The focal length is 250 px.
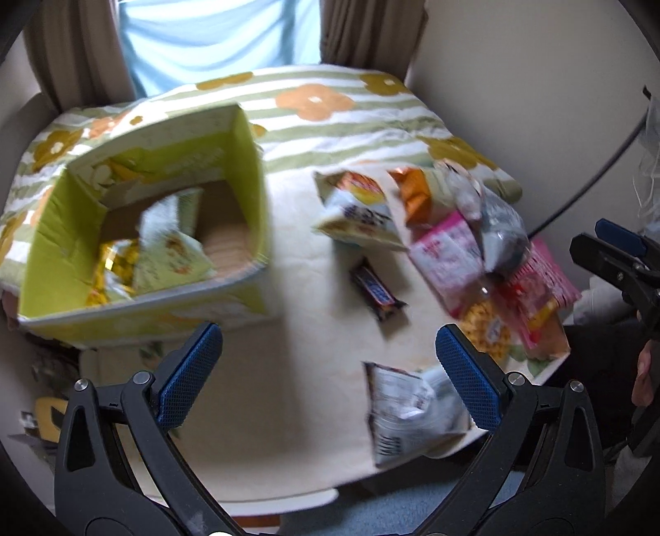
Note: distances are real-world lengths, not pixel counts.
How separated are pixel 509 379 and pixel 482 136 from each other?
1160mm

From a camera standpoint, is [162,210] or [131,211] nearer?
[162,210]

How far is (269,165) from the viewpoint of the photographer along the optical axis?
0.702 meters

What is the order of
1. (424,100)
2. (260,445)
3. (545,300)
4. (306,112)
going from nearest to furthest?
(260,445) < (545,300) < (306,112) < (424,100)

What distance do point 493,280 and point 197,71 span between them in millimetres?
1679

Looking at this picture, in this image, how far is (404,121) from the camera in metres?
0.888

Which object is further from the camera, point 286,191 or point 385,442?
point 286,191

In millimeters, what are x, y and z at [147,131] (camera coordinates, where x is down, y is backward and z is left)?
(-185, -278, 278)

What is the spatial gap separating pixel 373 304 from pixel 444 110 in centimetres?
121.8

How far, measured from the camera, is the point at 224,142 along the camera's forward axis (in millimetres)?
347

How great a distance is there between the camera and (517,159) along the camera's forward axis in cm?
73.2

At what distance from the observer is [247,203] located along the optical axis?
35.1cm

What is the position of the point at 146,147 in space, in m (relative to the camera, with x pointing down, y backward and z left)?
(-0.166, -0.298, 0.289)

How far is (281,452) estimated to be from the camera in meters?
0.226

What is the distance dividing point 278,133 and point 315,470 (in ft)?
2.883

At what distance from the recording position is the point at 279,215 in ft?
1.259

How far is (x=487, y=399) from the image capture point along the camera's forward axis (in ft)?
0.205

